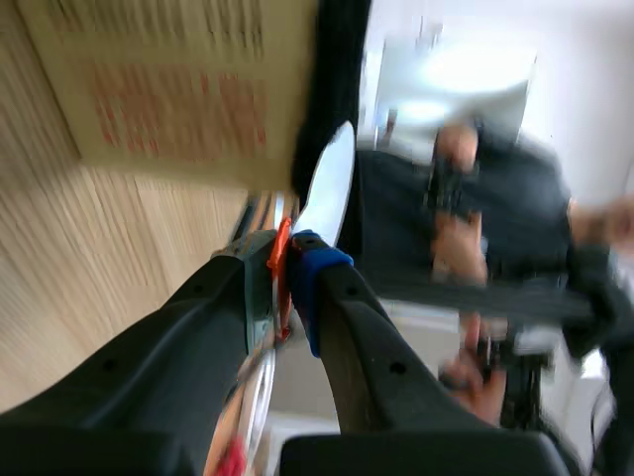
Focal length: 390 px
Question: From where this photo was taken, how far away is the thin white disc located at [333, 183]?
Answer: 160 mm

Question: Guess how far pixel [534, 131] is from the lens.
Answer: 2438 mm

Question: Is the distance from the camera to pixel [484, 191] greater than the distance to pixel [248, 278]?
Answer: yes

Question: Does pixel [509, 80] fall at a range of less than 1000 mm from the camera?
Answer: no

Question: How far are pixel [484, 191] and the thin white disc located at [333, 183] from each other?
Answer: 945 mm

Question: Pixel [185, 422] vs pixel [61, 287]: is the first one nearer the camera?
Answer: yes

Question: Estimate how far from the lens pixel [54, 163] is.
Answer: 159 mm

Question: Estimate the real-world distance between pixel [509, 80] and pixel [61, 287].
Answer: 2930 mm

